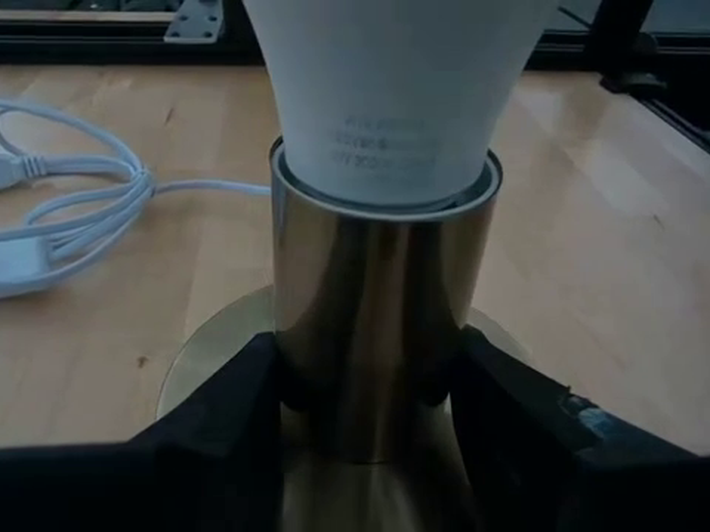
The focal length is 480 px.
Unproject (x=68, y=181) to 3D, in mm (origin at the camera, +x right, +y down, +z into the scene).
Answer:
(-181, -54, 290)

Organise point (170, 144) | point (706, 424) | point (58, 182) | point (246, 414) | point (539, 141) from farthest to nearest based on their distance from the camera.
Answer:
point (539, 141) → point (170, 144) → point (58, 182) → point (706, 424) → point (246, 414)

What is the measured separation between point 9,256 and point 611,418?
0.239m

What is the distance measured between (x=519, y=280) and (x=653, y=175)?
0.174 m

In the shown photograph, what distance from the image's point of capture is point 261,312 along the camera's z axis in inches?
5.49

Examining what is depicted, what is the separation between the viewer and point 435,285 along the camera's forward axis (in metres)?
0.078

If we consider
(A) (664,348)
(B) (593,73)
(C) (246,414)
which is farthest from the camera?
(B) (593,73)

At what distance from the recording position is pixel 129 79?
1.347ft

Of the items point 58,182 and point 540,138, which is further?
point 540,138

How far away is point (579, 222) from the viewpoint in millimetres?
303

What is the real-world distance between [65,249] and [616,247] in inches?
11.75

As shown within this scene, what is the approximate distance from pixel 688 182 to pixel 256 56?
1.216ft

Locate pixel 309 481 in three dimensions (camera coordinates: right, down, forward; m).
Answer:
(-0.009, 0.043, 0.095)

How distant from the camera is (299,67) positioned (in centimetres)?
6.2

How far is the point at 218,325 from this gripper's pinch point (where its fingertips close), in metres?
0.051

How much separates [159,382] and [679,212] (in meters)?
0.328

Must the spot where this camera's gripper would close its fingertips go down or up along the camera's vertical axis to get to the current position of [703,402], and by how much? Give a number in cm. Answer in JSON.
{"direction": "down", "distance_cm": 3.8}

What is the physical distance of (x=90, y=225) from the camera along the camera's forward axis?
0.762 feet

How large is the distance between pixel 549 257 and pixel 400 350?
0.711 ft

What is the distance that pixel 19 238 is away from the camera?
0.210 metres

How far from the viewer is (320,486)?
9.5cm

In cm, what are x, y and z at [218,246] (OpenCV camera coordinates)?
(-7.5, -1.1, 25.6)

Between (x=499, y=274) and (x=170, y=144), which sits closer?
(x=499, y=274)

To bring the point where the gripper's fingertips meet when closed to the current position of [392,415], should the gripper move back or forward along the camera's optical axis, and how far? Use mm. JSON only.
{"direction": "back", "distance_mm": 19}

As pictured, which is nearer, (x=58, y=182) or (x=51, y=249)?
(x=51, y=249)

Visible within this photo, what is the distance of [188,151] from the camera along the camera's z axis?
1.075ft

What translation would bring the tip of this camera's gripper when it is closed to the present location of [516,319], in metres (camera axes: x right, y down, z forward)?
(0.075, 0.006, 0.126)
